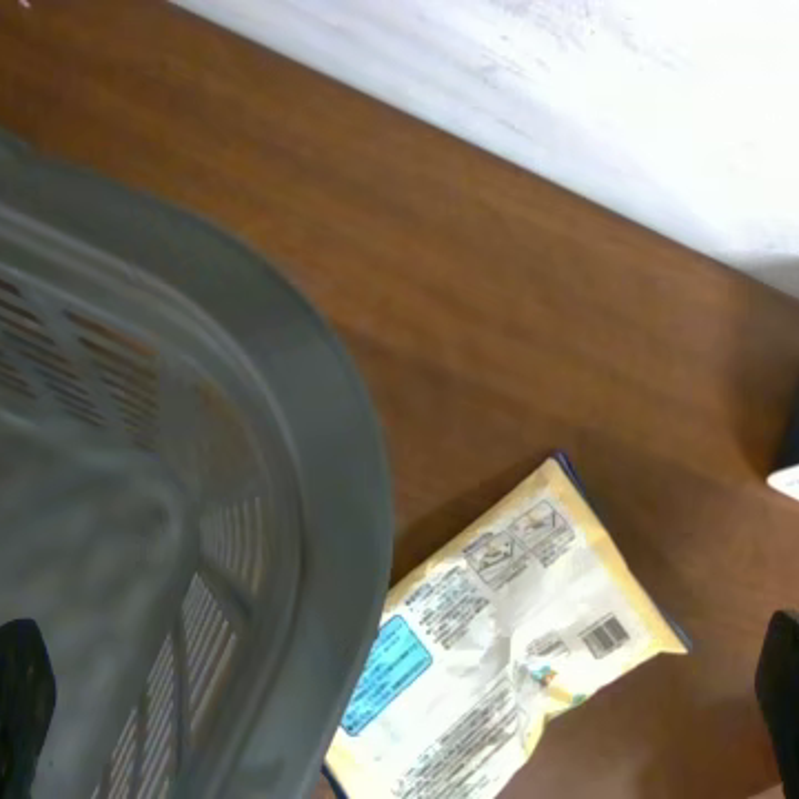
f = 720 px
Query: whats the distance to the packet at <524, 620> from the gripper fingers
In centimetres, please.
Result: 32.4
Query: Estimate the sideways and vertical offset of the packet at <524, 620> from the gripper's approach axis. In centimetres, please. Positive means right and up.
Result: 6.3, -21.3
